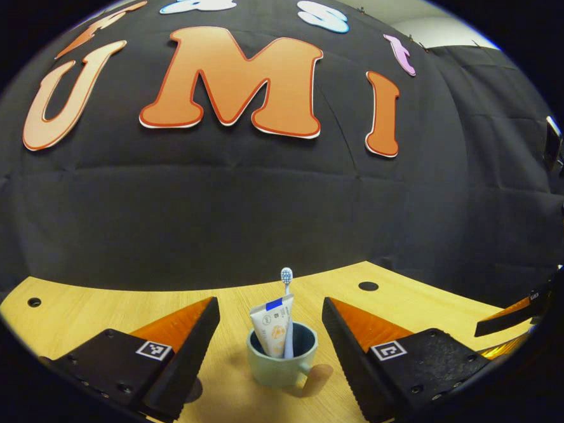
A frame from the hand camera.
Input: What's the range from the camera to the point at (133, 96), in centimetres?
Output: About 26 centimetres from the camera.
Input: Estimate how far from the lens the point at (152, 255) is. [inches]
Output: It's 15 inches away.
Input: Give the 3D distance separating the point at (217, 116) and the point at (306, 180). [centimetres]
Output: My estimate is 27 centimetres.
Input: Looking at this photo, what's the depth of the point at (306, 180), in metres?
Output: I'd say 0.49 metres.
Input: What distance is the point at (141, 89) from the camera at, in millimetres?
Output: About 265 millimetres.
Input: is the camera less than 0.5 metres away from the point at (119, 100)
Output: Yes
